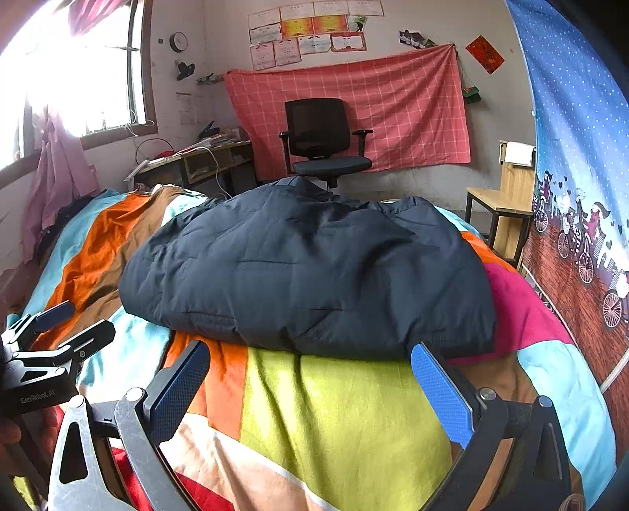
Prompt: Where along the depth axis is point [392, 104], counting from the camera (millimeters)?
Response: Around 1430 millimeters.

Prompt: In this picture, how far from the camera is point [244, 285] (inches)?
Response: 9.2 inches, roughly.

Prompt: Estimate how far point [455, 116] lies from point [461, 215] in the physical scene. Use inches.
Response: It comes to 32.8 inches.

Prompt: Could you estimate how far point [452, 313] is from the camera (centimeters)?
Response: 19.7 centimeters.

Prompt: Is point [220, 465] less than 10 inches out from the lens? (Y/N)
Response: Y

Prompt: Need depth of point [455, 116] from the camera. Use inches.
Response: Maybe 54.1 inches.

